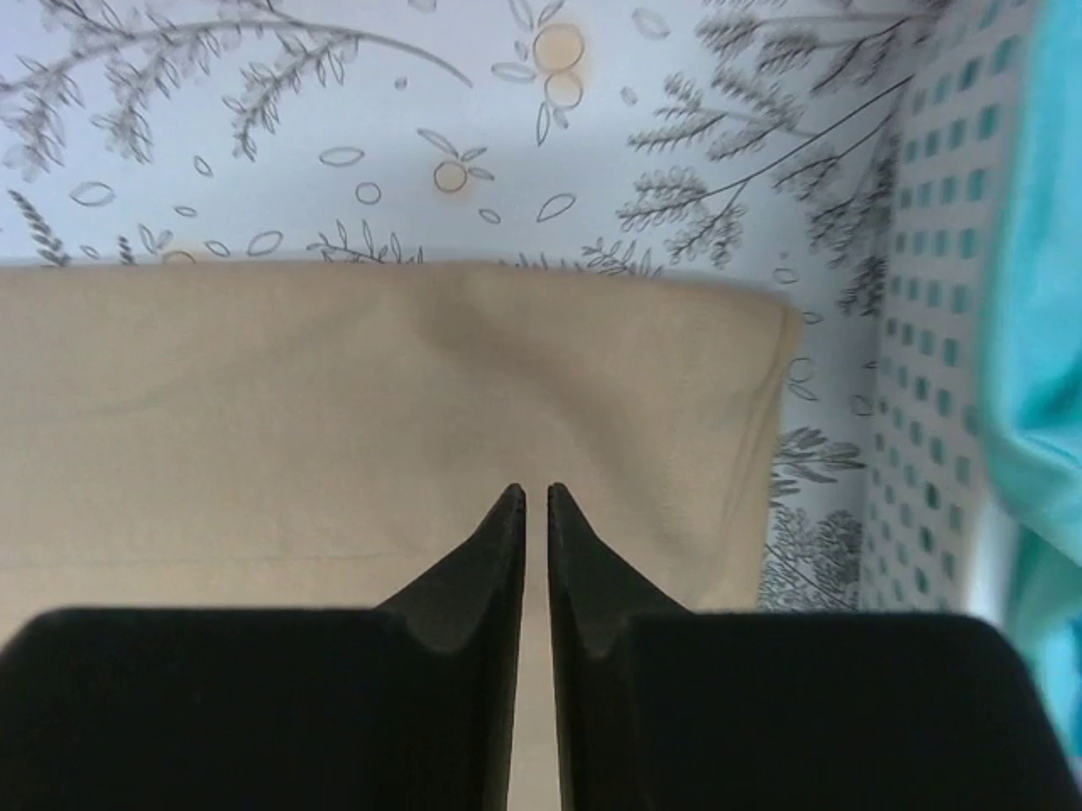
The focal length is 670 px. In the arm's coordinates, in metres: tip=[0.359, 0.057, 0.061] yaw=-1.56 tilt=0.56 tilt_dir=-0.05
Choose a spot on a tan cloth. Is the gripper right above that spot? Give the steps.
Tan cloth: at (239, 435)
Where the gripper would land: (530, 421)
Gap right in the image ≈ -0.087 m
Gap up in the image ≈ -0.003 m
Image right, in the arm's axes = (cos(yaw), sin(yaw)) = (cos(-1.56), sin(-1.56)) = (0.011, -1.000)
Image up, in the arm's axes = (-sin(yaw), cos(yaw)) = (1.000, 0.011)
Move = gap right * image right + gap up * image up = -0.087 * (0.011, -1.000) + (-0.003) * (1.000, 0.011) = (-0.004, 0.087) m
Goal = tip + move = (0.359, 0.057) + (-0.004, 0.087) = (0.355, 0.144) m
Distance to move = sqrt((-0.004)^2 + 0.087^2) = 0.087 m
Lined up (within 0.02 m)? 0.087 >= 0.02, so no
